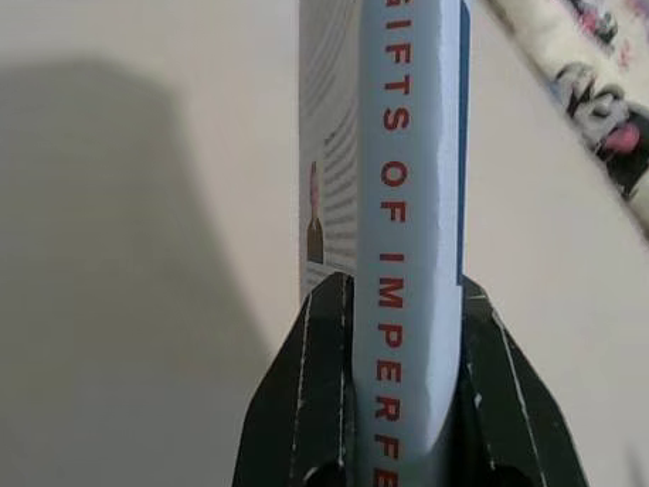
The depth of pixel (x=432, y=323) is 6.7 centimeters.
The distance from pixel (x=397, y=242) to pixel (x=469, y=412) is 2.1 centimeters.
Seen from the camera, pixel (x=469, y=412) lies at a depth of 6.7 centimeters.
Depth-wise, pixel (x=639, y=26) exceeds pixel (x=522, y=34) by 25.9 centimeters.
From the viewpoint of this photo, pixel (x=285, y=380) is 7.1 centimeters away.
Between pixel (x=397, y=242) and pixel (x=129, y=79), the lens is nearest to pixel (x=397, y=242).
